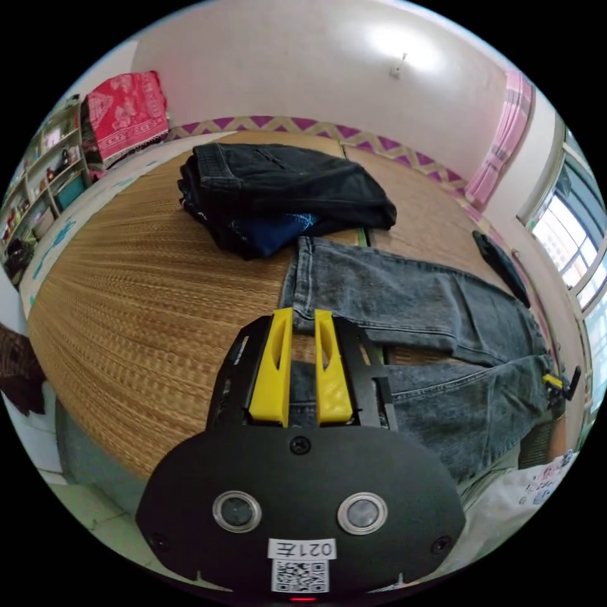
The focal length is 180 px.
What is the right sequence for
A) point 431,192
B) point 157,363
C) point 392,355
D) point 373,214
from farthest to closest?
point 431,192
point 373,214
point 392,355
point 157,363

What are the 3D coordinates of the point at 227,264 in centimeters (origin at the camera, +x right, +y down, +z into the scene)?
(-11.0, -6.1, 22.9)

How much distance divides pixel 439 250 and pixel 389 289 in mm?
302

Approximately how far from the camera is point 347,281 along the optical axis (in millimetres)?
233

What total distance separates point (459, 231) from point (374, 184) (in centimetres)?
54.2

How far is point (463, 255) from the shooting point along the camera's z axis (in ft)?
1.360

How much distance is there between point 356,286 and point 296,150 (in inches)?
14.29

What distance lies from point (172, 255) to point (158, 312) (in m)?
0.101

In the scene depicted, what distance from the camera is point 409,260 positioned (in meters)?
0.290

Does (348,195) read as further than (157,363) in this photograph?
Yes

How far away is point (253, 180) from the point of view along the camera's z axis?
175mm

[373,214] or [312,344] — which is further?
[373,214]

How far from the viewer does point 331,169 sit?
0.270 metres

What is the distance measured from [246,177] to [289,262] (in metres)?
0.127

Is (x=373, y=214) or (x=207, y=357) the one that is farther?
(x=373, y=214)

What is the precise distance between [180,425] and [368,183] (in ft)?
1.565

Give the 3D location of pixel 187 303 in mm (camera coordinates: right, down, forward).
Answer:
(-147, -7, 190)

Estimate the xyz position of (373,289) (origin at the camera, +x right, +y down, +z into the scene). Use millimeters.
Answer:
(91, -26, 235)

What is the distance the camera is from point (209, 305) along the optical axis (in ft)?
0.636

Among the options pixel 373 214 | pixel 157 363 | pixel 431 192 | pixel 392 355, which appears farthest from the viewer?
pixel 431 192

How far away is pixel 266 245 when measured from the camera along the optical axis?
0.215 metres

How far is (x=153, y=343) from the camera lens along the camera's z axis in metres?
0.157

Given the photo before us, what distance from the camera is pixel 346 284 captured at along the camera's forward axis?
9.04 inches
